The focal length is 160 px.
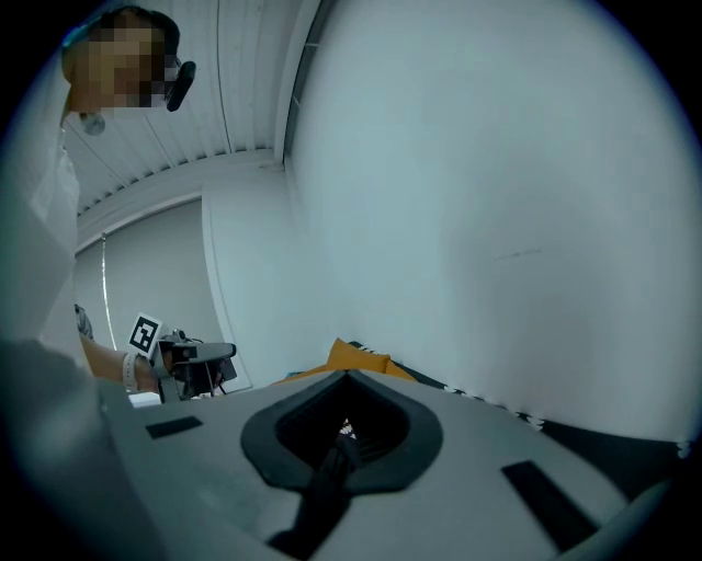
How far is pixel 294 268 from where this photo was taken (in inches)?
63.99

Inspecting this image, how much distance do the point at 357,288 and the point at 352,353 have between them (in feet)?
1.102

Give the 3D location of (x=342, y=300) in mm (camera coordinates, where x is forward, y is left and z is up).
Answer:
(1098, 56, -138)

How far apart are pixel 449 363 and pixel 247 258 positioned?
1.746 metres

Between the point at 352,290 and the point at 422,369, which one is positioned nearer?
the point at 422,369

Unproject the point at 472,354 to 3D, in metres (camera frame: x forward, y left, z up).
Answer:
(0.350, -0.312, -0.192)

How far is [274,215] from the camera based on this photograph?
160.4 cm

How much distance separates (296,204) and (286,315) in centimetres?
115.9

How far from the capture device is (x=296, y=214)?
1644 millimetres

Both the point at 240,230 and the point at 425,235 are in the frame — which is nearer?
the point at 425,235

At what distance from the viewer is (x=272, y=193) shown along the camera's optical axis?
1.610m

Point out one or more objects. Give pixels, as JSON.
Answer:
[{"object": "dark strap", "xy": [326, 481]}]

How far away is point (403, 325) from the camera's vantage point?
0.604 meters

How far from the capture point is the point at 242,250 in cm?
145.9

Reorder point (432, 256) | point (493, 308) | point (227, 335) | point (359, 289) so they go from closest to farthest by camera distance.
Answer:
point (493, 308) < point (432, 256) < point (359, 289) < point (227, 335)

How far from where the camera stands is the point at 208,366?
20.8 cm

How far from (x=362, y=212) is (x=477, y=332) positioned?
611mm

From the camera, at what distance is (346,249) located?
2.951 ft
